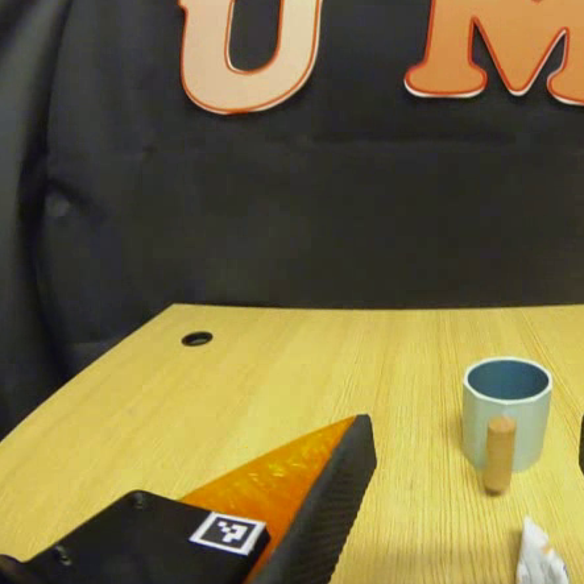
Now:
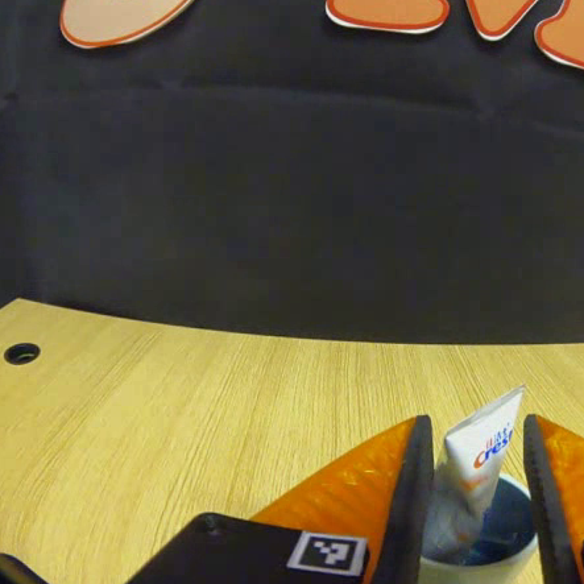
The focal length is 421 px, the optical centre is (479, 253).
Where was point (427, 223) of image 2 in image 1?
[493, 221]
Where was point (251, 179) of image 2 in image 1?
[373, 202]
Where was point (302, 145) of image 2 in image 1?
[405, 177]
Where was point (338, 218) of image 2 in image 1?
[434, 222]
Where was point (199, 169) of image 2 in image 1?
[336, 197]
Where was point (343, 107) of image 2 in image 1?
[428, 150]
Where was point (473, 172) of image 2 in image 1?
[519, 184]
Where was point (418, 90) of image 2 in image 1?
[475, 134]
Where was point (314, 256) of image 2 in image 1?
[420, 248]
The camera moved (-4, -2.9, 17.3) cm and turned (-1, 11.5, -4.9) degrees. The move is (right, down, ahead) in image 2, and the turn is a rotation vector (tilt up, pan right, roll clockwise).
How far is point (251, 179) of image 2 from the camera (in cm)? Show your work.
Same point in image 1: (373, 202)
Lens distortion: too large to triangulate
Depth ≈ 29.7 cm
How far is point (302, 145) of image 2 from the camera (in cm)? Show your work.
Same point in image 1: (405, 177)
Lens distortion: too large to triangulate
Depth ≈ 29.9 cm
